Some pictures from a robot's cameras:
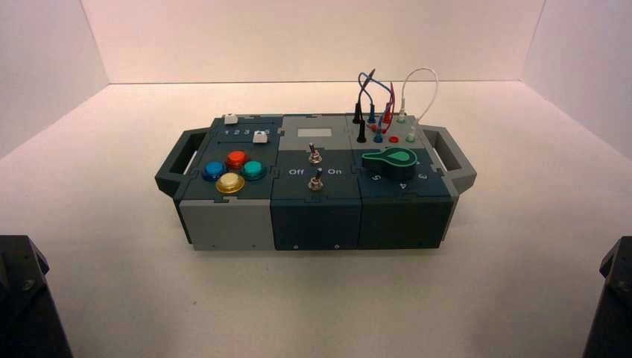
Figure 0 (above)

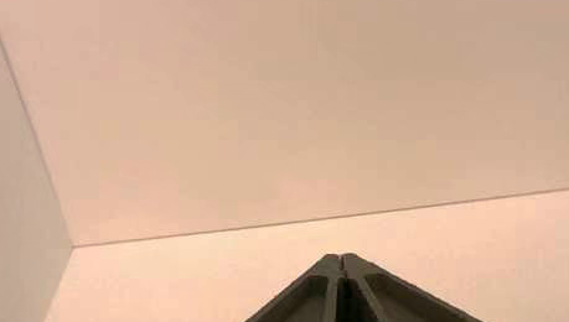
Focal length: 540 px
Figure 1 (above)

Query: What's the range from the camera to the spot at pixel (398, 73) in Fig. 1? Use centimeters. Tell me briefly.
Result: Depth: 65.1 cm.
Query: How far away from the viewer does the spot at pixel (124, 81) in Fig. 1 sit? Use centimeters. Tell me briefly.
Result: Roughly 63.2 cm.
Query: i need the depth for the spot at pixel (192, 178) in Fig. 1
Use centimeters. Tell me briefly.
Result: Estimated at 70.3 cm.
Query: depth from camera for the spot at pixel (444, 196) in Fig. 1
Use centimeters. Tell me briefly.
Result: Maybe 74.5 cm.
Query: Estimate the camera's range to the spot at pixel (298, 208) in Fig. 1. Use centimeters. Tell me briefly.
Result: It's about 73.8 cm away.
